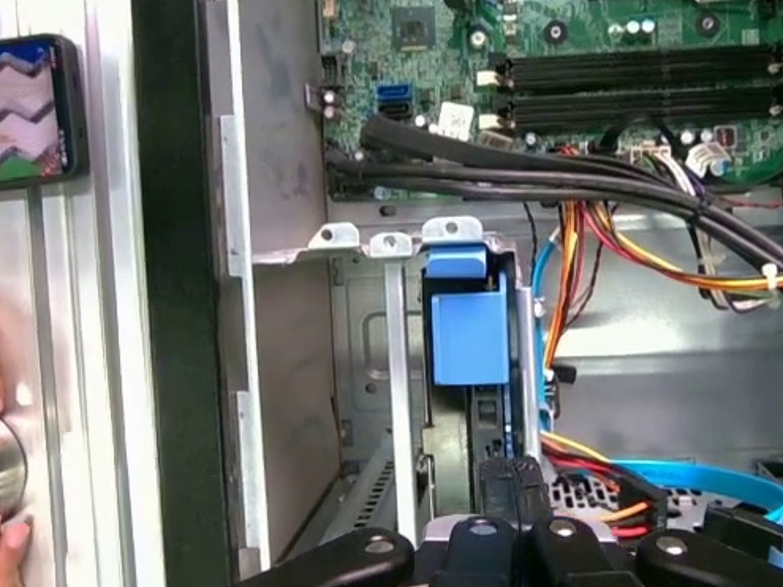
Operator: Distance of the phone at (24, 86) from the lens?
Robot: 33.8 cm
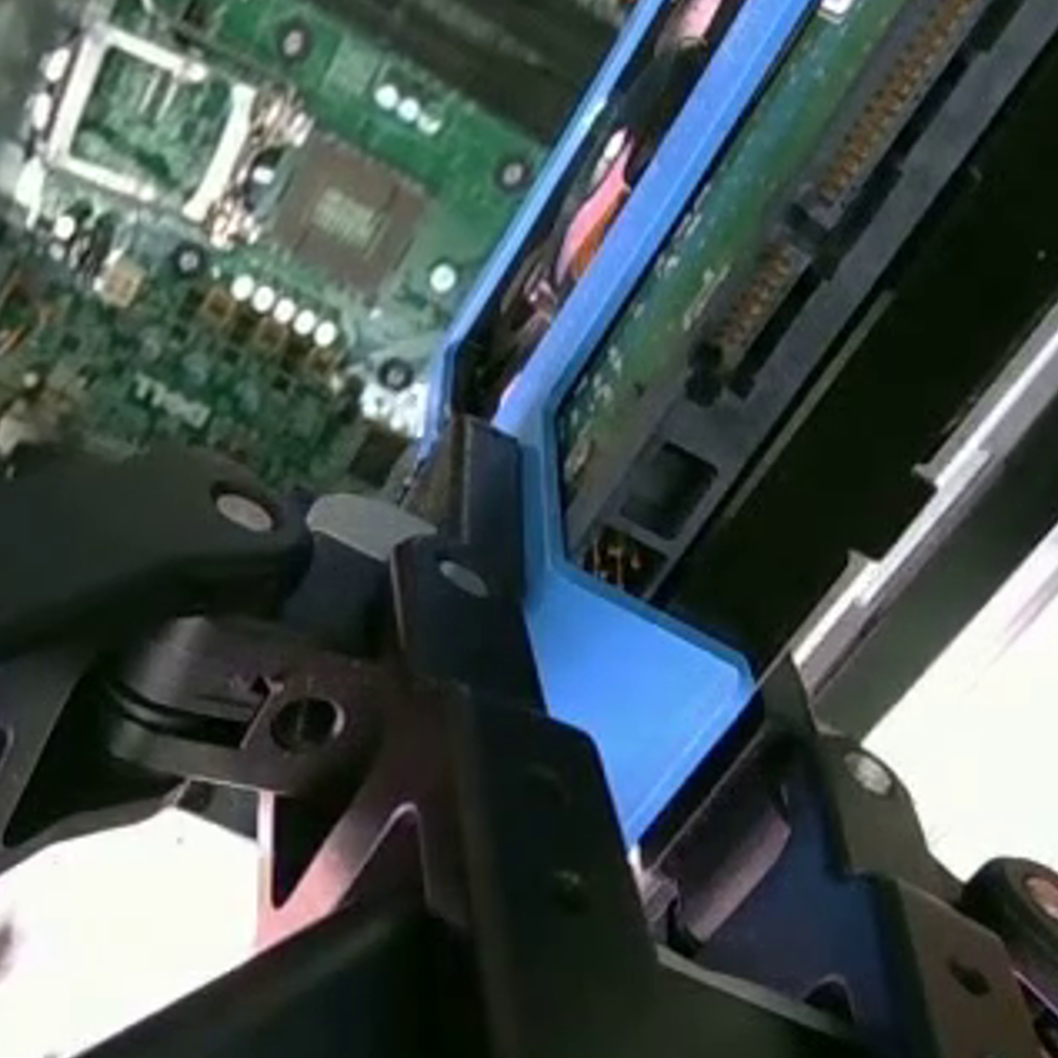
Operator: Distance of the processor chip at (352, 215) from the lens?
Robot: 41.0 cm
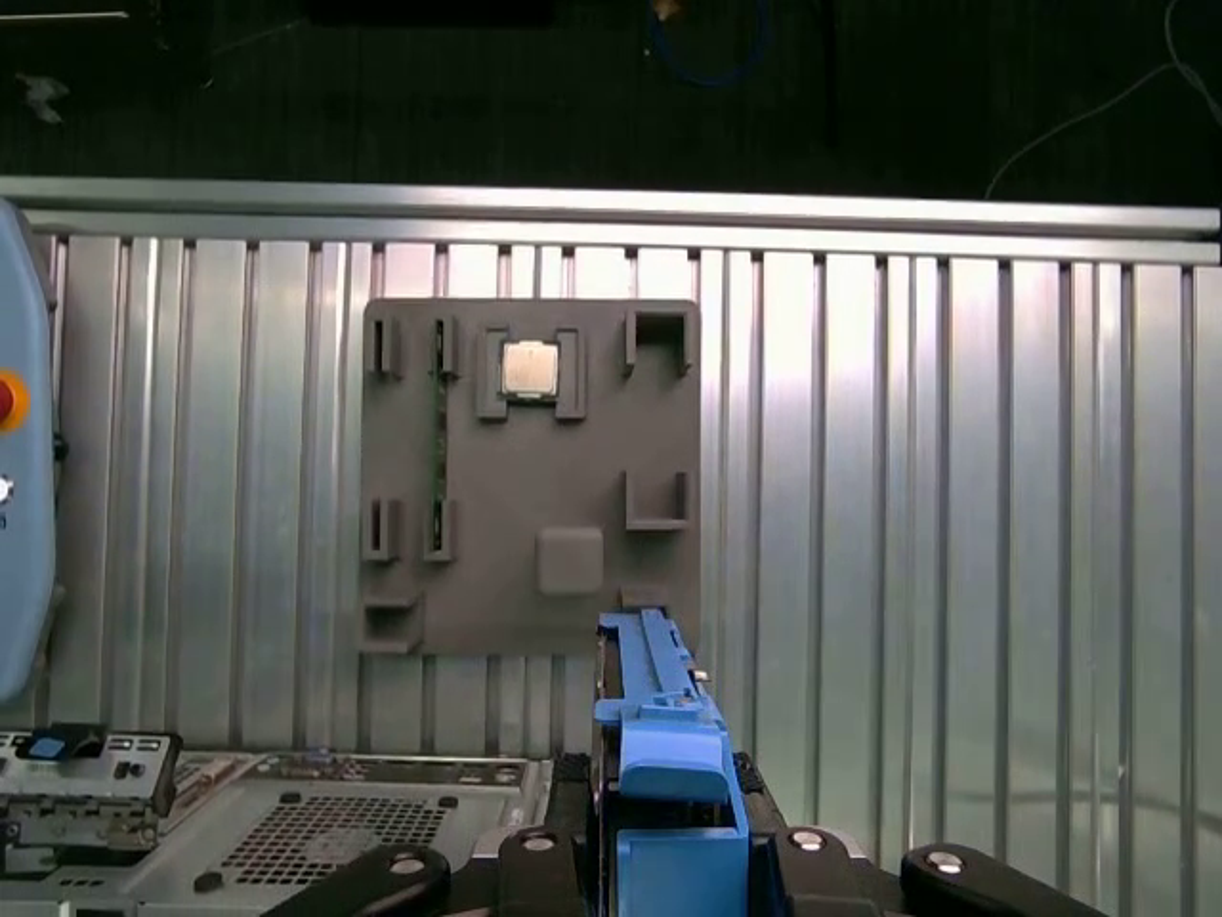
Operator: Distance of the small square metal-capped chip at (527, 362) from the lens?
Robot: 44.9 cm
